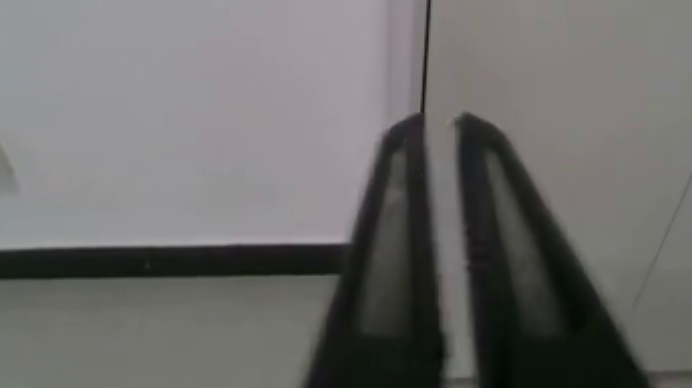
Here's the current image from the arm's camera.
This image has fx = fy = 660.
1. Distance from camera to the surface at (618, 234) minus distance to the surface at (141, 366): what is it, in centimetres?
-29.0
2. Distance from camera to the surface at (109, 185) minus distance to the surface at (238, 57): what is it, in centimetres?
12.0
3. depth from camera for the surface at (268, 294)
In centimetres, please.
87.7
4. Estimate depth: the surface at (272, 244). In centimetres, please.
85.9
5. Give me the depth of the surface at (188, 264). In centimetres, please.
87.4
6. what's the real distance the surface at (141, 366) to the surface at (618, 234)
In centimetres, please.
58.0
